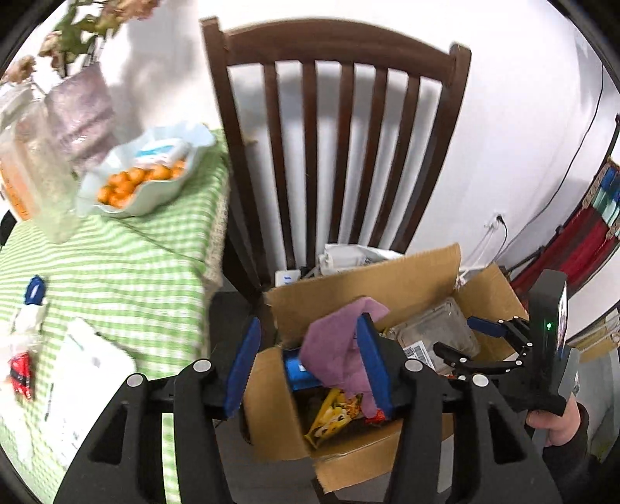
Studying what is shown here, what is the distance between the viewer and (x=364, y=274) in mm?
278

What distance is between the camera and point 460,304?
1.102 ft

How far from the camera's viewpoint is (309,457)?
201mm

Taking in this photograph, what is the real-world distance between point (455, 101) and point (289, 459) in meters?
0.554

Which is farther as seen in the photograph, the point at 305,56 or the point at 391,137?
the point at 391,137

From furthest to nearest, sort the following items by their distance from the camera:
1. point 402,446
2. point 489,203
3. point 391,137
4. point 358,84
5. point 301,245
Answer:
point 489,203, point 301,245, point 391,137, point 358,84, point 402,446

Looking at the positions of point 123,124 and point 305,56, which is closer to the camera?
point 305,56

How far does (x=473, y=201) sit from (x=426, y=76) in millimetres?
545

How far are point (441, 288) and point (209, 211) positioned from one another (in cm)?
35.2

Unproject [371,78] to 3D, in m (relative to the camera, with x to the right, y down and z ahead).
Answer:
(0.102, -0.290, 0.288)

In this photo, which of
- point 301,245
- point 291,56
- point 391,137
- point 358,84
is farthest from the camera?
point 301,245

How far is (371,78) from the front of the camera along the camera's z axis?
0.951ft

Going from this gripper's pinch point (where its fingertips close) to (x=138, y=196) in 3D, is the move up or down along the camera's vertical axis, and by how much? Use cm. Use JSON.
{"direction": "up", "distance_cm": 10.3}

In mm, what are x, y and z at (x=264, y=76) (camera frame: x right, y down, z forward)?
(-58, -250, 249)

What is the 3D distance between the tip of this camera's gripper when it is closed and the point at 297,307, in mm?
143

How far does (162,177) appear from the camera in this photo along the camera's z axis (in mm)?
253

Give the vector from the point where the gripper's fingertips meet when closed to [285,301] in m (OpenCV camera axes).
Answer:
(-0.024, 0.011, 0.134)

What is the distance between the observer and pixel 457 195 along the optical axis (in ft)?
2.004

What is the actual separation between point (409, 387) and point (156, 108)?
55.6 cm

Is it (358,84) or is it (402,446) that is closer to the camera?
(402,446)

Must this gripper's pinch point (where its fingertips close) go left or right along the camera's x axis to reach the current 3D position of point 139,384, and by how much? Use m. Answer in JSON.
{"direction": "left", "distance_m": 0.057}

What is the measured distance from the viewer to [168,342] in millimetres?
167

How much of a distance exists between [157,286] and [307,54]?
33.3 centimetres

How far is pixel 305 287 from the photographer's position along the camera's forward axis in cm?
26.5

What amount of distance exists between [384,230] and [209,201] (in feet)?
1.294

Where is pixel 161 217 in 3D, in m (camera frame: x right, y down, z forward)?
(-0.181, -0.053, 0.254)

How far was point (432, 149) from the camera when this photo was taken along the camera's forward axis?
0.345m
